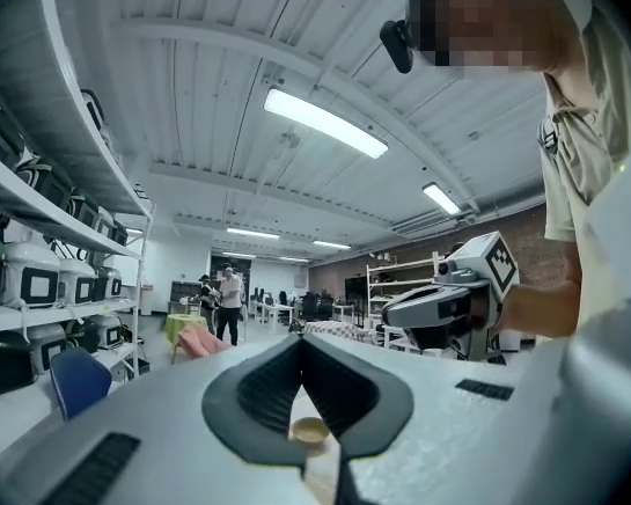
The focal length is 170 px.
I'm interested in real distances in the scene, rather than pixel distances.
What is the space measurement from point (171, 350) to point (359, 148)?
13.324ft

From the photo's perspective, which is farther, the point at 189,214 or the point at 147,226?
the point at 189,214

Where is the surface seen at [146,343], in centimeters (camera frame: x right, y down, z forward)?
(-300.3, 170.5, 212.3)

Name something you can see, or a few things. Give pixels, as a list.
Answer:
- bowl (308, 429)

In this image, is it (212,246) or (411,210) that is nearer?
(411,210)

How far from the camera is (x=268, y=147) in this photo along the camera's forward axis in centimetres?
190.4

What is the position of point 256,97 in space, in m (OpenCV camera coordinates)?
(-0.516, -1.451, 1.243)

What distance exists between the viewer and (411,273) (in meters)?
4.34

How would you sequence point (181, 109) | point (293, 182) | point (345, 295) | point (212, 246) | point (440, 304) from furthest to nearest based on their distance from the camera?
point (345, 295) → point (212, 246) → point (293, 182) → point (181, 109) → point (440, 304)

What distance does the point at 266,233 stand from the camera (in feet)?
12.65

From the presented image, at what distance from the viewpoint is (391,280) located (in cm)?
472.9

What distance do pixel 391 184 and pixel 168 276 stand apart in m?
5.71

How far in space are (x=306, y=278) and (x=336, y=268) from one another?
109.0 centimetres

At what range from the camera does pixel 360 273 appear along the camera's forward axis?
17.409ft

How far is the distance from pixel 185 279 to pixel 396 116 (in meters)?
5.54

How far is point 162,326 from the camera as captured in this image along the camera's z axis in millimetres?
3150

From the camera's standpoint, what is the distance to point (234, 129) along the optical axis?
1.57 m

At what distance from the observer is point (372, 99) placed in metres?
1.16
